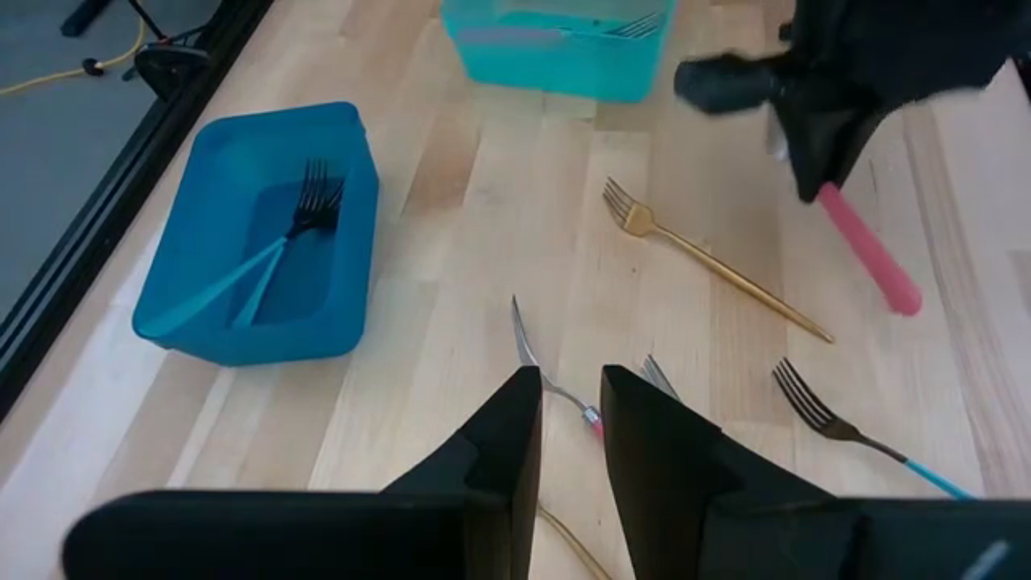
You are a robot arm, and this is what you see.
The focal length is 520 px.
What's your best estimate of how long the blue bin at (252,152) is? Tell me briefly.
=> Roughly 18.9 cm at its longest.
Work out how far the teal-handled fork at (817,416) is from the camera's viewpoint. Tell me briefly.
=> Roughly 30.0 cm from the viewpoint.
